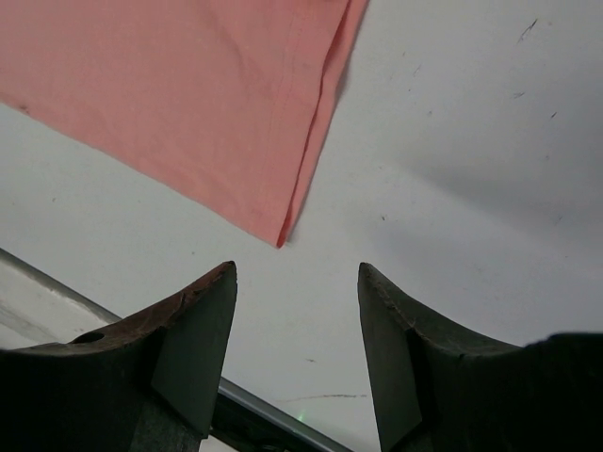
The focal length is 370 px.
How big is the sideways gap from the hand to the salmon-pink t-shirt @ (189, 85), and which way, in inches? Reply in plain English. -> The side offset from the fingertips to the salmon-pink t-shirt @ (189, 85) works out to 3 in left.
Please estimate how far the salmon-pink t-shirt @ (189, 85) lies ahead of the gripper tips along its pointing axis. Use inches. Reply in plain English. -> The along-axis distance from the fingertips to the salmon-pink t-shirt @ (189, 85) works out to 5 in.
